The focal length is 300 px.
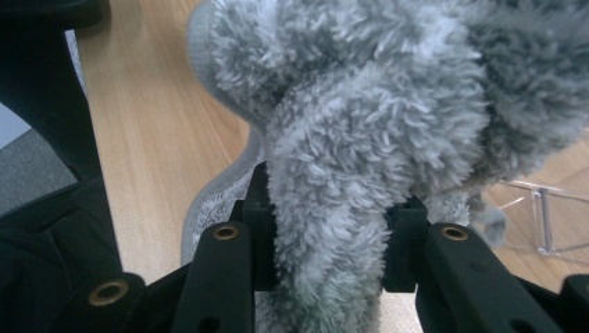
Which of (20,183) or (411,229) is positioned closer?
(411,229)

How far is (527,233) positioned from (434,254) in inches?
6.42

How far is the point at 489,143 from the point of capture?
6.9 cm

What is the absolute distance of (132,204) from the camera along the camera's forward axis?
20.0cm

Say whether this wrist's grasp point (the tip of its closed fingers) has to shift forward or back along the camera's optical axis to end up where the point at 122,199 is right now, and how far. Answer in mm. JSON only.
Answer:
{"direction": "forward", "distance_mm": 89}

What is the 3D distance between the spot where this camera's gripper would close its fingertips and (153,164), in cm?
14.7

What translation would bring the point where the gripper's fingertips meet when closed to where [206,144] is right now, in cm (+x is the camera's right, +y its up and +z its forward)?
(-7.2, 2.2, 10.6)

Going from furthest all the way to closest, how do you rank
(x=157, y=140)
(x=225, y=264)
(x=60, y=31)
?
(x=60, y=31), (x=157, y=140), (x=225, y=264)

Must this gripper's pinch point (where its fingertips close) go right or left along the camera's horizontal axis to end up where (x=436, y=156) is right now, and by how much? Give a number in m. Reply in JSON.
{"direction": "right", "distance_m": 0.023}

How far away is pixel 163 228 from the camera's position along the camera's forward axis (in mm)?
192

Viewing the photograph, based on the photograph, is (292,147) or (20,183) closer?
(292,147)

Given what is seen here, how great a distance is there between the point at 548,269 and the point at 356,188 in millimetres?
178

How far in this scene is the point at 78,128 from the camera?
36.2 cm

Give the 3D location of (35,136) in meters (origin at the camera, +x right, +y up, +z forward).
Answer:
(-0.829, 0.094, 0.961)

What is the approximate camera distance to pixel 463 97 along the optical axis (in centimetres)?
6.2

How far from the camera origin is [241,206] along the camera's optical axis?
89mm

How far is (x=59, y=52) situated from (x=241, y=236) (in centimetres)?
32.1

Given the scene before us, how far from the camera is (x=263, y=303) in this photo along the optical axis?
0.273 ft

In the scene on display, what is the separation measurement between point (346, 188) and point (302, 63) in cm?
3.1

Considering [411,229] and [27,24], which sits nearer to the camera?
[411,229]

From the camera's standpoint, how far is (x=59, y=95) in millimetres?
319

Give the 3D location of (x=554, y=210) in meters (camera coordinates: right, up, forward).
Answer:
(0.165, -0.028, 0.190)

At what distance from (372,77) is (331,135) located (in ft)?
0.051

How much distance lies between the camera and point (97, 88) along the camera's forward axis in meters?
0.245

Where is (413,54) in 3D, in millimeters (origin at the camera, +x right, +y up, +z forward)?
(25, 23, 62)

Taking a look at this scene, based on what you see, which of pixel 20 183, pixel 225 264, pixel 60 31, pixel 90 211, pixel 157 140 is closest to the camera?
pixel 225 264
